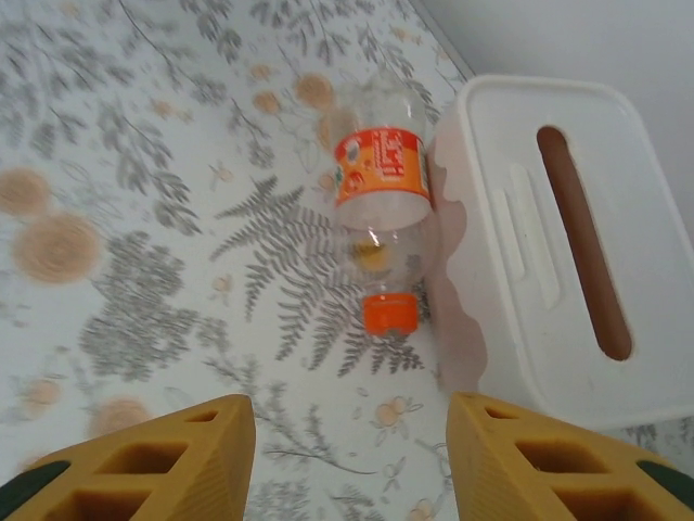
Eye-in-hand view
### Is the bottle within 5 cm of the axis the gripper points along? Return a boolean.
True

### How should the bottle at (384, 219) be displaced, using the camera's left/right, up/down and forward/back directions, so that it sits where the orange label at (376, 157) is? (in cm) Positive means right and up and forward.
+0, +3, -1

